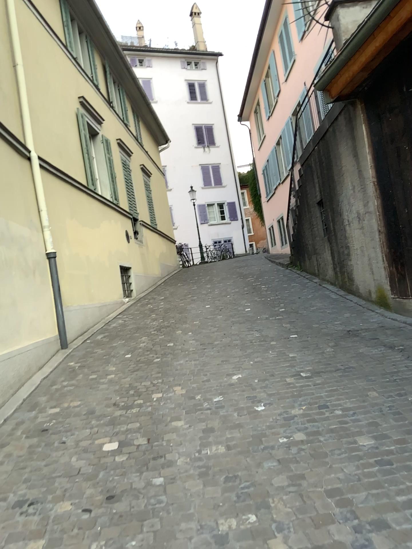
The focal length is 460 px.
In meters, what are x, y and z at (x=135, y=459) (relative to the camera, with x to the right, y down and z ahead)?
(-0.47, 1.22, 3.01)

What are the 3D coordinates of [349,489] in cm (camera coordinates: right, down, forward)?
(74, 112, 238)

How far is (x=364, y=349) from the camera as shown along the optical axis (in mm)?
4879

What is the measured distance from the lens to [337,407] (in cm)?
344

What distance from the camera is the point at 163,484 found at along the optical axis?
2648mm

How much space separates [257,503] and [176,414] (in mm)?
1437

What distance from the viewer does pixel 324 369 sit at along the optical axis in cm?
439

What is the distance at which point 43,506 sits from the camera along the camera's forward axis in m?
2.58

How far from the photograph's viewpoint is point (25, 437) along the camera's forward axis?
3.57 metres

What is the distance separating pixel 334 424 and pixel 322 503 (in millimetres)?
932

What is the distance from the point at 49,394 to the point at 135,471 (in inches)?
78.9

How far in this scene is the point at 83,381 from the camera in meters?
4.80

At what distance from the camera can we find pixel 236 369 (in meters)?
4.72

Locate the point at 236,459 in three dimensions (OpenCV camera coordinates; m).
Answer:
(0.18, 1.16, 2.85)

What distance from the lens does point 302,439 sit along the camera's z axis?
9.81 ft
